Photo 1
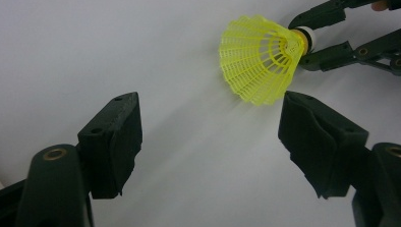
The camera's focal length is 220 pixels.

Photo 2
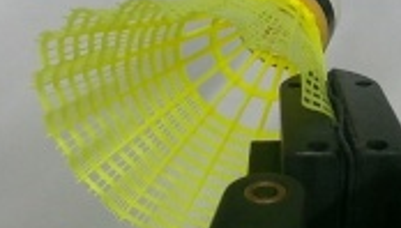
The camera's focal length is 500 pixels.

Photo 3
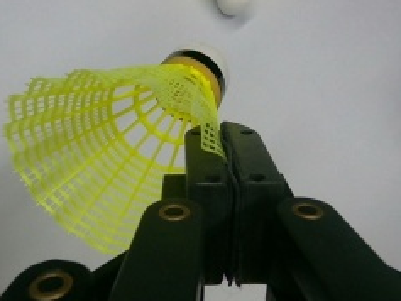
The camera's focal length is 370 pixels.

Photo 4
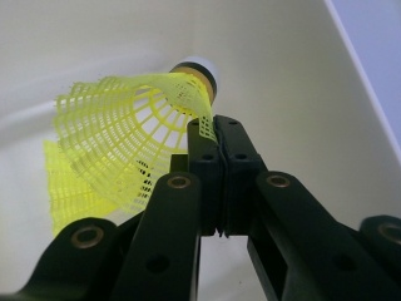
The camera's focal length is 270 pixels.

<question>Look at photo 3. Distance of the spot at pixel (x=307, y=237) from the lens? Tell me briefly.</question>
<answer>Its depth is about 7.0 cm.</answer>
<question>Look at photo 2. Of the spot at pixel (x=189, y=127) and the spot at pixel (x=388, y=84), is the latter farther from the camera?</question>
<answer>yes</answer>
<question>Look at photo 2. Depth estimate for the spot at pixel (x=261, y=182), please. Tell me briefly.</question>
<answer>I'd say 8.2 cm.</answer>
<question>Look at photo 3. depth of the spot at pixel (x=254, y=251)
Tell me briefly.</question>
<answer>Looks like 8.6 cm.</answer>
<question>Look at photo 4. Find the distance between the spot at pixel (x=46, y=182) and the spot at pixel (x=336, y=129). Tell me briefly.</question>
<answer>They're about 24.9 cm apart.</answer>
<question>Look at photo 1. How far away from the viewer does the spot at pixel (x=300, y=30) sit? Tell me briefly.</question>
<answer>Its depth is about 18.7 cm.</answer>
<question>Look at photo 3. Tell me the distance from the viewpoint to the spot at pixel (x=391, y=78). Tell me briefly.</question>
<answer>32.5 cm, roughly.</answer>
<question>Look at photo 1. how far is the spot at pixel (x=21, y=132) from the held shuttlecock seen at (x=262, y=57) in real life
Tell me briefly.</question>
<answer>Straight line: 19.8 cm.</answer>
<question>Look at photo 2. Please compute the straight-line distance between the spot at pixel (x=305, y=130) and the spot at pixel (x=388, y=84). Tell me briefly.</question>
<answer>It comes to 12.4 cm.</answer>
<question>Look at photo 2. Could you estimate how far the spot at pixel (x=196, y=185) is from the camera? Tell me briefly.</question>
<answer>Its depth is about 14.7 cm.</answer>
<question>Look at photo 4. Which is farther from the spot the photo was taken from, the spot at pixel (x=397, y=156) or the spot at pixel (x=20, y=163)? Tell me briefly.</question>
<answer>The spot at pixel (x=397, y=156), by depth.</answer>
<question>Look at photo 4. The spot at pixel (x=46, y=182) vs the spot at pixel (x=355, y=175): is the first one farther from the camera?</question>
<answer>no</answer>
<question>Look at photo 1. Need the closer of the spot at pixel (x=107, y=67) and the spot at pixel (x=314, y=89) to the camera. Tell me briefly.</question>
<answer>That would be the spot at pixel (x=107, y=67).</answer>
